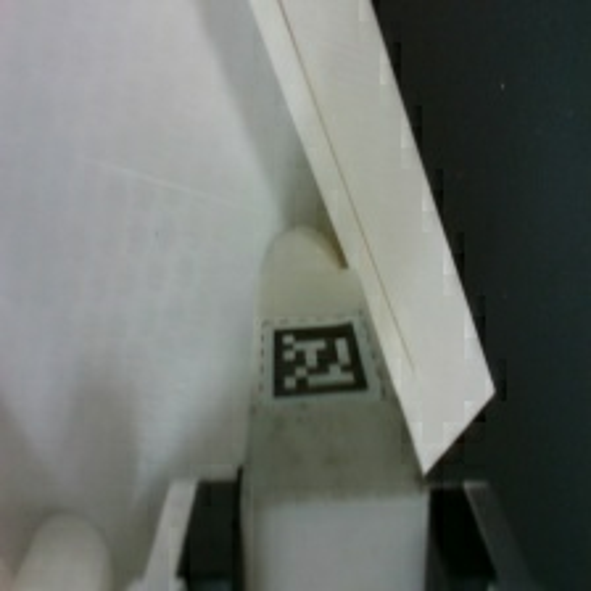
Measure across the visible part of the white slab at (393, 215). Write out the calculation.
Real size: about 2.9 cm
Opposite edges: (338, 235), (430, 203)
Size in the image = sqrt((430 - 338)^2 + (235 - 203)^2) = 97 px
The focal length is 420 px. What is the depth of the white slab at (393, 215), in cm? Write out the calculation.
Distance from the camera = focal length * real size / size in the image = 420 * 2.9 / 97 = 12.6 cm
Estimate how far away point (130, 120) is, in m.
0.14
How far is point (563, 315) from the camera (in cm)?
17.0
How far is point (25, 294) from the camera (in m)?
0.15
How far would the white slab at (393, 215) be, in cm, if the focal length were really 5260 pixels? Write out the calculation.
Distance from the camera = focal length * real size / size in the image = 5260 * 2.9 / 97 = 157.3 cm
